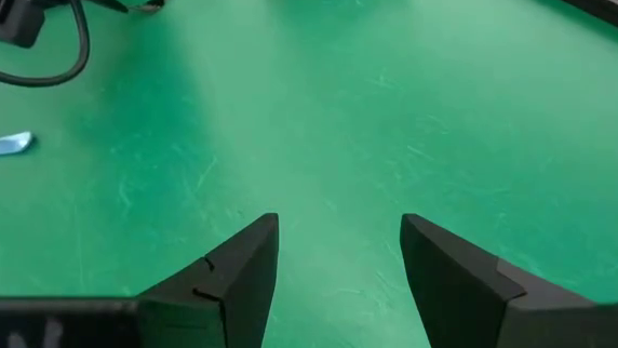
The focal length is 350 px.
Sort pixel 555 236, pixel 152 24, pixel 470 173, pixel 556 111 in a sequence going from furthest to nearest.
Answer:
pixel 152 24
pixel 556 111
pixel 470 173
pixel 555 236

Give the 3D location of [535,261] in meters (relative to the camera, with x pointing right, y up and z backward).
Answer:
(0.135, -0.052, -0.209)

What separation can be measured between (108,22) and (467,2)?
39.6 centimetres

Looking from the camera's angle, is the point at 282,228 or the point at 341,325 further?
the point at 282,228

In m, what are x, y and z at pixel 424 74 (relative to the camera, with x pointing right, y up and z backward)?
(0.102, 0.089, -0.309)

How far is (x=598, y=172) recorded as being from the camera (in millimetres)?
241

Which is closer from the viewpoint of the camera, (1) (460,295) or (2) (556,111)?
(1) (460,295)

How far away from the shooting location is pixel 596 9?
1.114 feet

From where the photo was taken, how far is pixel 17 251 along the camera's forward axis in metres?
0.231

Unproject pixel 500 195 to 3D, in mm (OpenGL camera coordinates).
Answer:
(129, -14, -235)

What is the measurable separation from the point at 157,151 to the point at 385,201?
178mm

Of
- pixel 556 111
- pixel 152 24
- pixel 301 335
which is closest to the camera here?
pixel 301 335

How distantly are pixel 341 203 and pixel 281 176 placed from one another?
4.8cm

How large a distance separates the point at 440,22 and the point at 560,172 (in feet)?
0.634

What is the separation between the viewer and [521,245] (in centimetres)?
21.4

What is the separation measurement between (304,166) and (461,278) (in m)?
0.191

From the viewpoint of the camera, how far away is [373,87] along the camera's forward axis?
302mm

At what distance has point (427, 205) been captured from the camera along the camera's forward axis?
234mm

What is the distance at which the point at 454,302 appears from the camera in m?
0.075

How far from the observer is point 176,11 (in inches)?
15.49

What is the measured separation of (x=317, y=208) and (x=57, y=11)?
41.3 cm

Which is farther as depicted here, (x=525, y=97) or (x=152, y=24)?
(x=152, y=24)

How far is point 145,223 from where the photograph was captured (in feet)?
0.781
